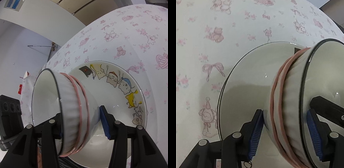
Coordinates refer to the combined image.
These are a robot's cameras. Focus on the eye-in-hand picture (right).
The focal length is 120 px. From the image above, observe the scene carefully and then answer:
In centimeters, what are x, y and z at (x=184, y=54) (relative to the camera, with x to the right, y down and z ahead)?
(-11.7, -4.2, 15.2)

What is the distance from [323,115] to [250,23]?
20.4 centimetres

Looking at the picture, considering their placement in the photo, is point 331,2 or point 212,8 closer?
point 212,8

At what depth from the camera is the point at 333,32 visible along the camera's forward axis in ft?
1.207

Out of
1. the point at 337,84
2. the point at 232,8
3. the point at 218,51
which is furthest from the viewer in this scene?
the point at 232,8

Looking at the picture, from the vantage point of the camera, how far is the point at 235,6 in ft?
0.688

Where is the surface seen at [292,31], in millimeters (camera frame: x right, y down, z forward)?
(72, -124, 257)

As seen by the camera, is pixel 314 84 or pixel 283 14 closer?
pixel 314 84

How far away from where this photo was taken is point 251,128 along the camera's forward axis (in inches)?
3.50

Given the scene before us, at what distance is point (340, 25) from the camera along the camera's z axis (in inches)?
49.23

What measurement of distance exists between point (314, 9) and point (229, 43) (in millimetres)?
375

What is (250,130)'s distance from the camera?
8.7 centimetres

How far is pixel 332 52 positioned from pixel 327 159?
99 millimetres

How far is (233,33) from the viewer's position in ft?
0.636

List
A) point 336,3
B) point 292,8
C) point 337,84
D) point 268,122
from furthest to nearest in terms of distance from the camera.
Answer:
point 336,3
point 292,8
point 337,84
point 268,122

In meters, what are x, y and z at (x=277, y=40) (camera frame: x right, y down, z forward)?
(0.034, -0.088, 0.230)

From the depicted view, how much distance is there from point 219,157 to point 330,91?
13.3cm

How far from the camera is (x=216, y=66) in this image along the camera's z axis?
0.554 feet

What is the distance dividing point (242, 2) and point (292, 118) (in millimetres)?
257

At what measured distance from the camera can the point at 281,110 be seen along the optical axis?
85 mm

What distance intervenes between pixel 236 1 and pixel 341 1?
1.352 meters

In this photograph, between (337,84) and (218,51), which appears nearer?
(337,84)

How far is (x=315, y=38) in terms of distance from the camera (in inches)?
11.46
